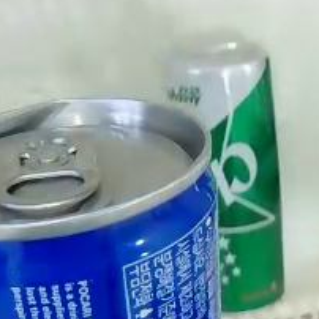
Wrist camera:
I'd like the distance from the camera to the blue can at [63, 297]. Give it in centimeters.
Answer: 8.0cm
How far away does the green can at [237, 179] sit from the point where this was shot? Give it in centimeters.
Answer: 27.0cm
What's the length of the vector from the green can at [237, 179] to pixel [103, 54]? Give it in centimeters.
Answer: 9.6cm
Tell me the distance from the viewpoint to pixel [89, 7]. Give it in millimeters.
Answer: 289mm
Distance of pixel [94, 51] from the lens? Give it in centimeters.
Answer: 29.5cm
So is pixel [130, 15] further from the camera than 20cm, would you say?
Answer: Yes
